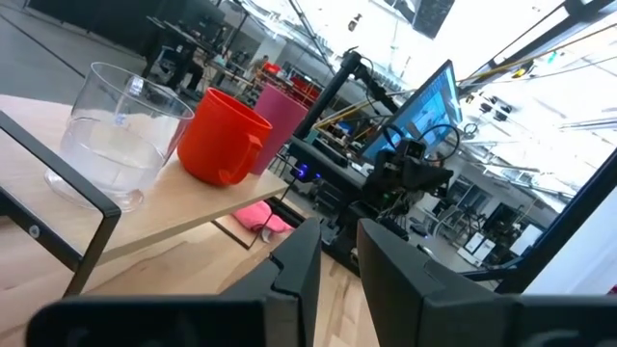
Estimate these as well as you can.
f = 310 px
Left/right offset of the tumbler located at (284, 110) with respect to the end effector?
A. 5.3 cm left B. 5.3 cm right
A.
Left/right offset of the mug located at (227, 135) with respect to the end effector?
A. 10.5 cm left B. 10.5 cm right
A.
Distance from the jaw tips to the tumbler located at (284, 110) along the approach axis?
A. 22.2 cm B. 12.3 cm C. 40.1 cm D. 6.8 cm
C.
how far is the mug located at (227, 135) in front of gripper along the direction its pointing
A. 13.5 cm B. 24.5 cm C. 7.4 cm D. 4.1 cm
B.
